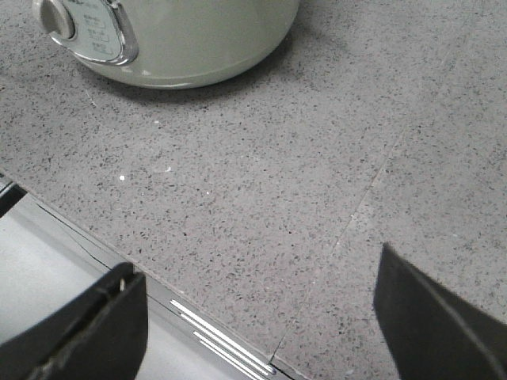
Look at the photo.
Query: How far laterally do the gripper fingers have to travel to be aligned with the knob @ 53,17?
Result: Left: 15.5 centimeters
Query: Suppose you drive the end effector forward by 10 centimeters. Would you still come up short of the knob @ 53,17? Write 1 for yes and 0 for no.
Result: 1
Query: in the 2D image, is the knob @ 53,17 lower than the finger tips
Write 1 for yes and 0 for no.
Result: 0
